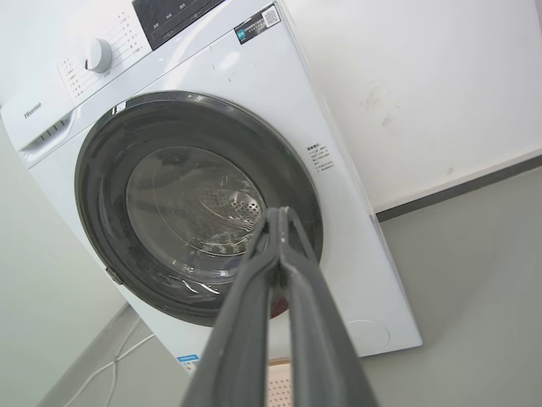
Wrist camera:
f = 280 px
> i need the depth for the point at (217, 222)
59.0 cm.
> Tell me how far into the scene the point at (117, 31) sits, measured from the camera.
44.2 cm.
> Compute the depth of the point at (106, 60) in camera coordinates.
45.2 cm.
